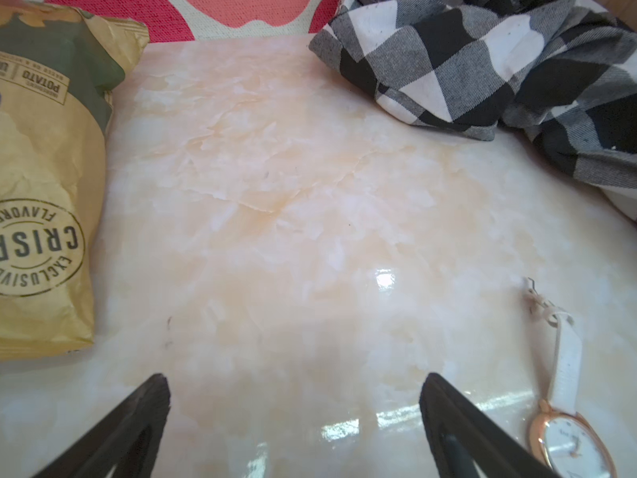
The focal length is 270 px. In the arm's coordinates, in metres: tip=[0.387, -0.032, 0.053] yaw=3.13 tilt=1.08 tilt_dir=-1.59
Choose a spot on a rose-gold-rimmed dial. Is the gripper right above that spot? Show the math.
Rose-gold-rimmed dial: pixel (573, 447)
Spot straight below the gripper: (298, 399)
Gap right in the image: about 0.124 m
Gap up in the image: about -0.019 m
Image right, in the arm's axes = (cos(yaw), sin(yaw)) = (cos(3.13), sin(3.13)) = (-1.000, 0.012)
Image up, in the arm's axes = (-sin(yaw), cos(yaw)) = (-0.012, -1.000)
Move = gap right * image right + gap up * image up = 0.124 * (-1.000, 0.012) + (-0.019) * (-0.012, -1.000) = (-0.124, 0.020) m
New position = tip + move = (0.387, -0.032) + (-0.124, 0.020) = (0.263, -0.012) m
Length of the move = sqrt((-0.124)^2 + 0.020^2) = 0.126 m
Lined up (within 0.02 m)? 0.126 >= 0.02, so no
